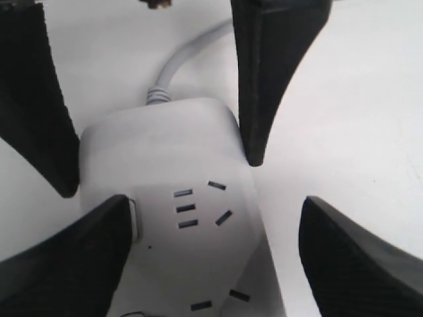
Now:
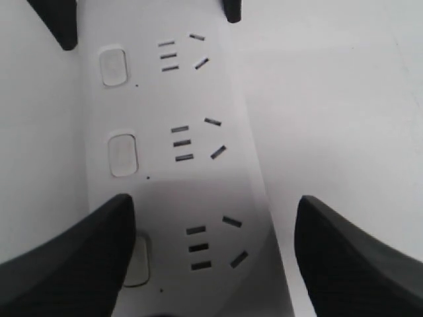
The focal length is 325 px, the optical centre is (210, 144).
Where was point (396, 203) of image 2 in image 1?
out of view
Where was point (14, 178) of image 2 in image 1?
out of view
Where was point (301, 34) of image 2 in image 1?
[319, 179]
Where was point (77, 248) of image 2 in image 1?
on the gripper
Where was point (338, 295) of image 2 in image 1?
on the gripper
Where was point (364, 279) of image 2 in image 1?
on the gripper
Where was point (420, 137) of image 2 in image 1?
out of view
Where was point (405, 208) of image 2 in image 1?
out of view
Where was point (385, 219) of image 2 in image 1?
out of view
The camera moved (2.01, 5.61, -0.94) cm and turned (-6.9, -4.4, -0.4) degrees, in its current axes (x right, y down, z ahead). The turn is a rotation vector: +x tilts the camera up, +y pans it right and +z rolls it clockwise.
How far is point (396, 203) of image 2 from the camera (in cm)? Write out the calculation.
Same point in image 1: out of view, so can't triangulate
Depth by eye: about 14.7 cm
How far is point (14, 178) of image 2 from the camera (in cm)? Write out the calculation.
Same point in image 1: out of view, so can't triangulate
Depth by eye: about 15.9 cm
